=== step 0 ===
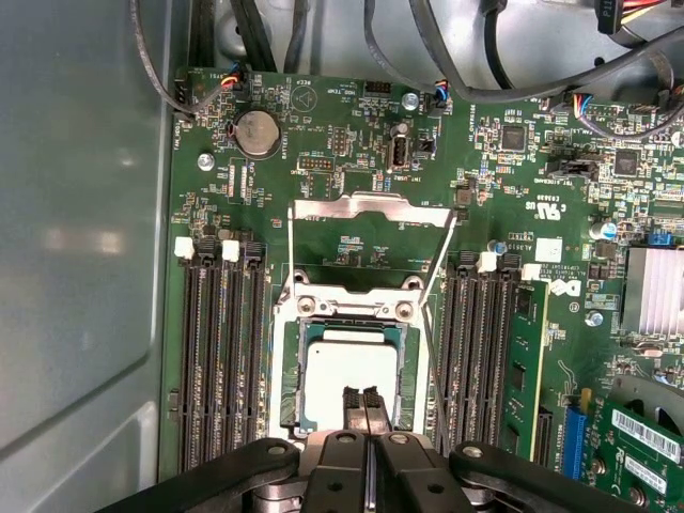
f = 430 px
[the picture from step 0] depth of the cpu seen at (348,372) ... 7.9 inches
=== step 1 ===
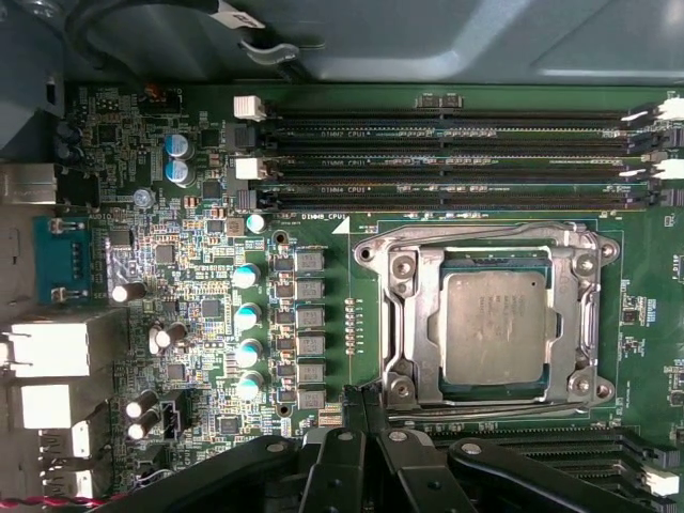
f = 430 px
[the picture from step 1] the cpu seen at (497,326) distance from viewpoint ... 6.2 inches
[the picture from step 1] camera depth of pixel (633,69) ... 5.9 inches
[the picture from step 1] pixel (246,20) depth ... 4.5 inches
